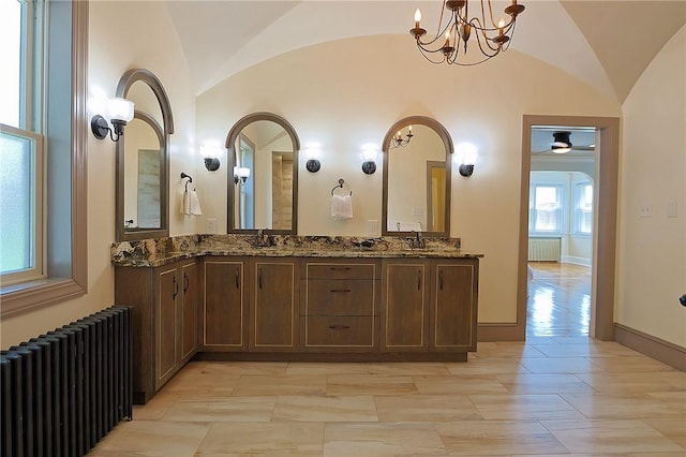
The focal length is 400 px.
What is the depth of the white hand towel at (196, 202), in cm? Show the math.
Opposite edges: (191, 189), (196, 215)
Physical size ≈ 23.7 cm
Size in the image = √((196 - 191)² + (215 - 189)²) = 26 px
Distance = focal length · physical size / size in the image = 400 · 23.7 / 26 = 364.6 cm
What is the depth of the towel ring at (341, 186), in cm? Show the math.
Opposite edges: (330, 191), (352, 191)
Physical size ≈ 21.3 cm
Size in the image = 352 - 330 = 22 px
Distance = focal length · physical size / size in the image = 400 · 21.3 / 22 = 387.3 cm
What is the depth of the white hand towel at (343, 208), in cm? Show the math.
Opposite edges: (342, 195), (342, 218)
Physical size ≈ 21.8 cm
Size in the image = 218 - 195 = 23 px
Distance = focal length · physical size / size in the image = 400 · 21.8 / 23 = 379.1 cm
